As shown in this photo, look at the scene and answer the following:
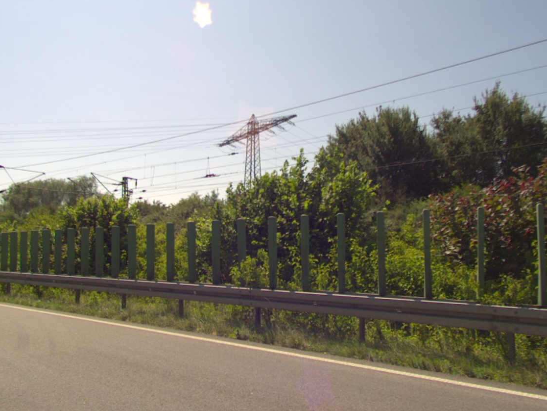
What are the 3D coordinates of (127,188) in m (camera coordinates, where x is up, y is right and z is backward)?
(1.63, -14.39, -47.18)

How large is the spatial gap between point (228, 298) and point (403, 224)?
215 inches

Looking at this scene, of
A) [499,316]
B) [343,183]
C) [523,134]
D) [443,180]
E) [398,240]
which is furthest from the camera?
[443,180]

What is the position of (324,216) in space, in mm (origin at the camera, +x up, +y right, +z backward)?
(-262, 1218, -11991)

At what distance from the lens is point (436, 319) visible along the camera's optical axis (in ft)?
21.0

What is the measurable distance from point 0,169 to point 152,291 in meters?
33.9

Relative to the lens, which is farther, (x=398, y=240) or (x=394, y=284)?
(x=398, y=240)

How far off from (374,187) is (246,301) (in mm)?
5691

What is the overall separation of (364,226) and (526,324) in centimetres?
679

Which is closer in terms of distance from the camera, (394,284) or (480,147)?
(394,284)

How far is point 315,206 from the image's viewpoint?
12.4m

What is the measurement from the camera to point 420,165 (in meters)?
41.1

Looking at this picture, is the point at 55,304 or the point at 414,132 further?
the point at 414,132

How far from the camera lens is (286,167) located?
44.5 feet

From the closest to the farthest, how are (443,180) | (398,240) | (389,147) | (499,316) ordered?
(499,316), (398,240), (389,147), (443,180)

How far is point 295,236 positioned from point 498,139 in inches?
1152

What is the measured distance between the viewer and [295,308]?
25.3 ft

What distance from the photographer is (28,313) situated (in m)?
10.5

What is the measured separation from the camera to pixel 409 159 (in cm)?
4043

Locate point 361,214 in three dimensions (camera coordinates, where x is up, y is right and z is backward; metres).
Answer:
(-0.24, 2.18, -12.58)

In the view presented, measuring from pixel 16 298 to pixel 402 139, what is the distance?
34445 millimetres

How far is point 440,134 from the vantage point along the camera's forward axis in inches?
1611

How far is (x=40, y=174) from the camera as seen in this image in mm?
40186
